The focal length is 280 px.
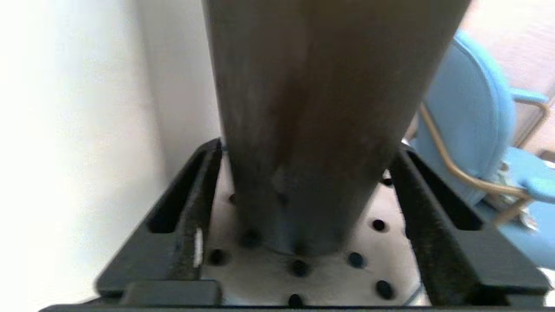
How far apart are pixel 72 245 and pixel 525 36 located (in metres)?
1.21

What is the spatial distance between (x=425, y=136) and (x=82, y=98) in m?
0.78

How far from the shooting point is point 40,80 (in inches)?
3.71

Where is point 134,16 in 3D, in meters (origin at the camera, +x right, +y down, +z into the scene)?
(-0.051, -0.050, 0.099)

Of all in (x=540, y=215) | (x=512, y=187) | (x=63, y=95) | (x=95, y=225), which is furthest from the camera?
(x=540, y=215)

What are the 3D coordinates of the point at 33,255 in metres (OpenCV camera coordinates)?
(-0.121, 0.048, 0.139)

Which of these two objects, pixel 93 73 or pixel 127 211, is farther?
pixel 127 211

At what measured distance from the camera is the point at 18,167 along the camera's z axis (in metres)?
0.11

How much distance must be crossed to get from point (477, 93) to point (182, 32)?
565 mm

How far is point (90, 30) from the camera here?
0.09m

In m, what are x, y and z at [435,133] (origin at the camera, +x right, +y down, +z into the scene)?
(0.366, -0.060, 0.656)

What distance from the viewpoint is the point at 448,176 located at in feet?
1.97

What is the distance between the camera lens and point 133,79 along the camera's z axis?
0.364ft

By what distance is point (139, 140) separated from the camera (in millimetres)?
129

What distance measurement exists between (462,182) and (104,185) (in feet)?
2.03

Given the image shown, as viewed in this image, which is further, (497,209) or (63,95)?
(497,209)

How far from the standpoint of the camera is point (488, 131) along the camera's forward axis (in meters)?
0.49

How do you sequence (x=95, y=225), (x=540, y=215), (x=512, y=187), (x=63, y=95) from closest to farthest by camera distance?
(x=63, y=95), (x=95, y=225), (x=512, y=187), (x=540, y=215)

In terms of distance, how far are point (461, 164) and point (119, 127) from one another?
617 mm

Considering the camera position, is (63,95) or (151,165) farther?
(151,165)

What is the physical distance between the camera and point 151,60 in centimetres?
11.2

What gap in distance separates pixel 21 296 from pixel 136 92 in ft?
0.46

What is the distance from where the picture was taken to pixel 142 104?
119 mm
